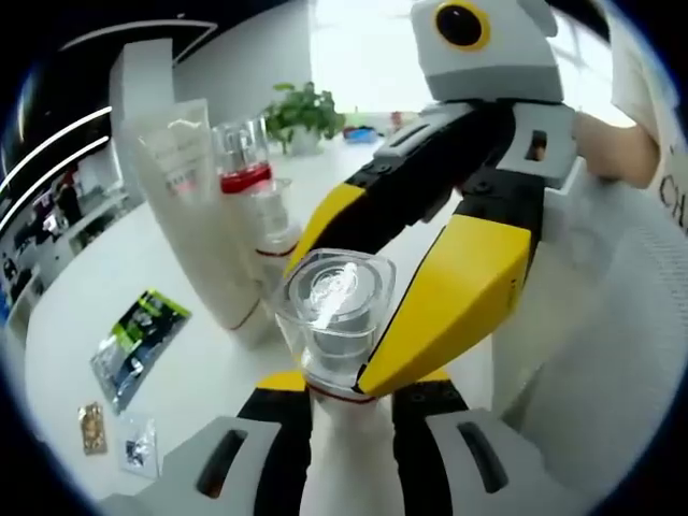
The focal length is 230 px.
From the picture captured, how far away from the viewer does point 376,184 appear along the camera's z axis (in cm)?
8.0

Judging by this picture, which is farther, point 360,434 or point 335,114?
point 335,114

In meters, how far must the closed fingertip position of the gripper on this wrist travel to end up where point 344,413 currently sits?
0.06

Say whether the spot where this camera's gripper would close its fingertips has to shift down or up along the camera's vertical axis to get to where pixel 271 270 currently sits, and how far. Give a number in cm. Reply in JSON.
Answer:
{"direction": "up", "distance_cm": 4.2}

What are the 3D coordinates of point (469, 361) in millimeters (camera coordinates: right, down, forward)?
(95, 82, 149)

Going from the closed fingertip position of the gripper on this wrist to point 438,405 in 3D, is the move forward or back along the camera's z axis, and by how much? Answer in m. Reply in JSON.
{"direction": "back", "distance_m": 0.060}

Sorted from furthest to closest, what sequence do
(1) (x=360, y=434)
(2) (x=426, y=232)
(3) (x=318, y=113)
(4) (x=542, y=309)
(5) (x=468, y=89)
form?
1. (3) (x=318, y=113)
2. (2) (x=426, y=232)
3. (4) (x=542, y=309)
4. (1) (x=360, y=434)
5. (5) (x=468, y=89)

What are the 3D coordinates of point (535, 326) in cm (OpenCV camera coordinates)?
(18.3, 6.7, 16.1)

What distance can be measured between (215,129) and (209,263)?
86mm

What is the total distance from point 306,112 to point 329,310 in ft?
3.01

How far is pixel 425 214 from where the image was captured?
3.79 inches

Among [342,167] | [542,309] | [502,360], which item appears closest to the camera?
[502,360]

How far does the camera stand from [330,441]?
112 mm

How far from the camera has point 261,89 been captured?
199.6 cm

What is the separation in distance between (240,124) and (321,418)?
208 millimetres

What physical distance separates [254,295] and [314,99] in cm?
92.7

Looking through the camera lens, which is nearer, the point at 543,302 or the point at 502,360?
the point at 502,360

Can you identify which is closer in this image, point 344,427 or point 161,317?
point 344,427

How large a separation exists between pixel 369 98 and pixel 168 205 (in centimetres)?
239.4

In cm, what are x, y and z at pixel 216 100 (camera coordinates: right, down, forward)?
(-176.8, -209.1, 212.0)

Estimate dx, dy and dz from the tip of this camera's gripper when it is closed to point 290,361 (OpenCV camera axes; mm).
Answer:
(-44, 32, 39)

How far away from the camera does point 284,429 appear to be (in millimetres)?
57

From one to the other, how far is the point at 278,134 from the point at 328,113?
0.22 metres

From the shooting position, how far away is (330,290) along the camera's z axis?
66mm

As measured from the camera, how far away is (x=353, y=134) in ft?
3.54

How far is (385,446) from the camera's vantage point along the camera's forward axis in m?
0.11

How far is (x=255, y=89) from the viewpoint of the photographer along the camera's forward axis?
2.00 metres
